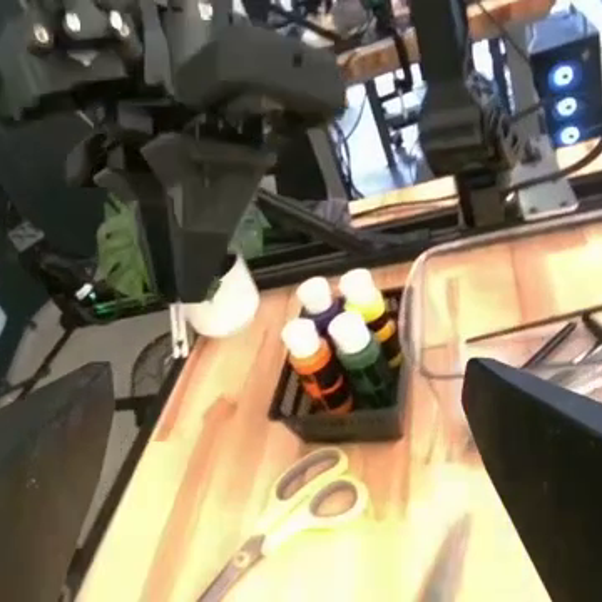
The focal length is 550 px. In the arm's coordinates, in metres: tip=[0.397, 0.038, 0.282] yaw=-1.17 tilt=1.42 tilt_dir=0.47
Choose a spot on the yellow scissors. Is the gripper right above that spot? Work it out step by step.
Yellow scissors: pixel (315, 482)
Spot straight below the gripper: below the picture
Error right in the picture ≈ -0.082 m
Error up in the picture ≈ 0.222 m
Picture right, in the arm's axes = (cos(yaw), sin(yaw)) = (cos(-1.17), sin(-1.17)) = (0.390, -0.921)
Picture up, in the arm's axes = (-sin(yaw), cos(yaw)) = (0.921, 0.390)
Move = error right × picture right + error up × picture up = -0.082 × (0.390, -0.921) + 0.222 × (0.921, 0.390) = (0.172, 0.162) m
Goal = tip + move = (0.397, 0.038) + (0.172, 0.162) = (0.569, 0.200) m
Distance to move = √(0.172² + 0.162²) = 0.236 m
Lined up (within 0.02 m)? 0.236 ≥ 0.02, so no
